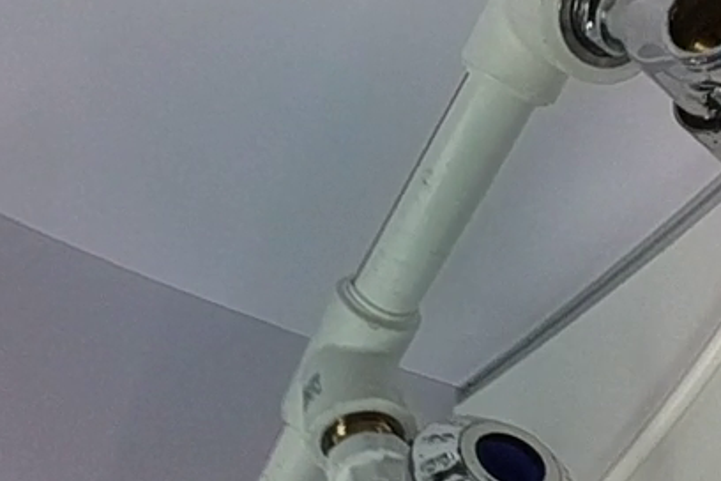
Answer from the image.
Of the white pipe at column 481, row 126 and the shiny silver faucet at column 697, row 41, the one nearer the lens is the shiny silver faucet.
